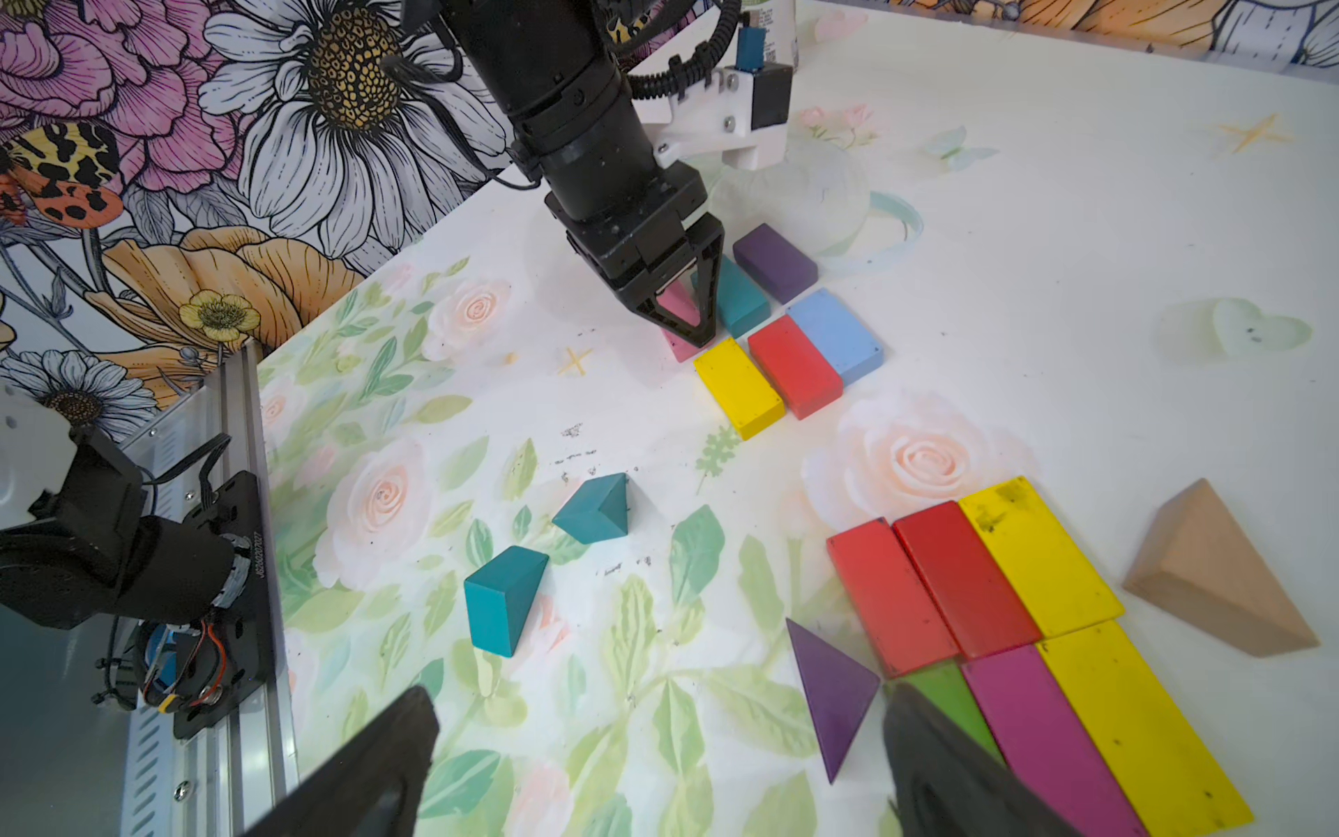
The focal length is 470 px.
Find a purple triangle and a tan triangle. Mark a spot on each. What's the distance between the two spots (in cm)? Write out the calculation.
Purple triangle: at (835, 688), depth ~ 18.6 cm
Tan triangle: at (1211, 580), depth ~ 16.6 cm
Gap across the image ~ 13.4 cm
Depth gap = 18.6 - 16.6 = 2.0 cm
Total distance = sqrt(gap across the image**2 + depth gap**2) = sqrt(13.4**2 + 2.0**2) = 13.5 cm
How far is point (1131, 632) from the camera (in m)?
0.187
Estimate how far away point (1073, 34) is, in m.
0.366
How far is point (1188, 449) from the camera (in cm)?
20.9
